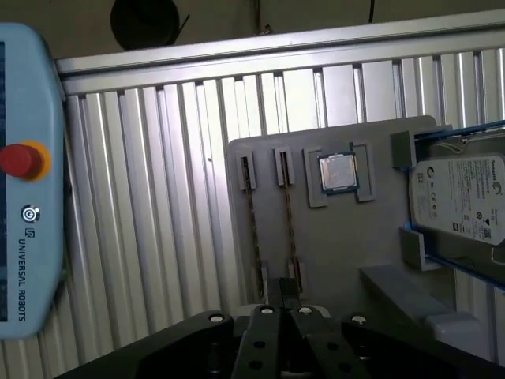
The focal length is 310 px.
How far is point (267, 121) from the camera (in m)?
0.311
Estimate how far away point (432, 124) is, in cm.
30.3
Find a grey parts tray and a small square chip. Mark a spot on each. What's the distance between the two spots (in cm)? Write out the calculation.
Grey parts tray: at (339, 233), depth ≈ 31.0 cm
Small square chip: at (339, 178), depth ≈ 29.6 cm
Difference in the image plane ≈ 5.4 cm
Depth difference = 31.0 − 29.6 = 1.4 cm
Total distance = √(difference in the image plane² + depth difference²) = √(5.4² + 1.4²) = 5.6 cm
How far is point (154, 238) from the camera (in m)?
0.321
